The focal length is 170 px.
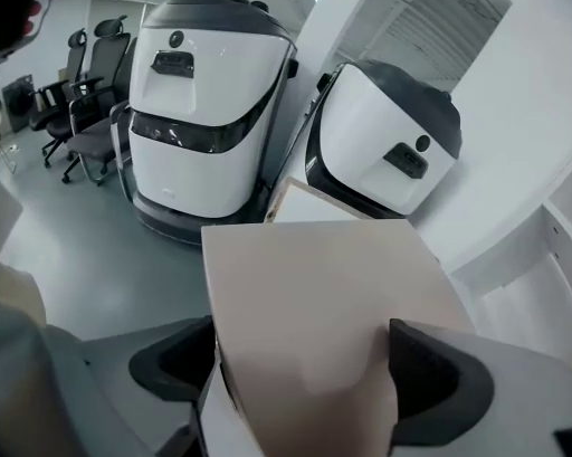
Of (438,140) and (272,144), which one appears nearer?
(438,140)

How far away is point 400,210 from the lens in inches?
23.19

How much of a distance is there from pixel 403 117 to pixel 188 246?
112.5cm

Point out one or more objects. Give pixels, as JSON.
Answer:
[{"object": "machines", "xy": [201, 85]}, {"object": "beige board", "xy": [313, 285]}]

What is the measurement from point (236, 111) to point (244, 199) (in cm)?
48.6

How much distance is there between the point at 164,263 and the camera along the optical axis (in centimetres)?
80.6

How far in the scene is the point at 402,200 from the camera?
1.815 feet

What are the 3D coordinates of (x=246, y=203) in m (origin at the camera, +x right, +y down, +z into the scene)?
(-0.240, -0.149, 1.009)

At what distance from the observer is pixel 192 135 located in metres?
0.513

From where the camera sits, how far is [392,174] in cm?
49.4

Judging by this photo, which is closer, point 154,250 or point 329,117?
point 329,117

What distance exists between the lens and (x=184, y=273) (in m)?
0.817

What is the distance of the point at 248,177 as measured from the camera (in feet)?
2.775

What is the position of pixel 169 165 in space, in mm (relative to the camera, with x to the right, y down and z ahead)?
(-469, -253, 592)

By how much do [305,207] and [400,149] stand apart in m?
0.424

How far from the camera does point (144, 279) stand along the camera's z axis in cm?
71.6

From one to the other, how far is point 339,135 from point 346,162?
91 mm

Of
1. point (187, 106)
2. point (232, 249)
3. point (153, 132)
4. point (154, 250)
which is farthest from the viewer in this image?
point (154, 250)
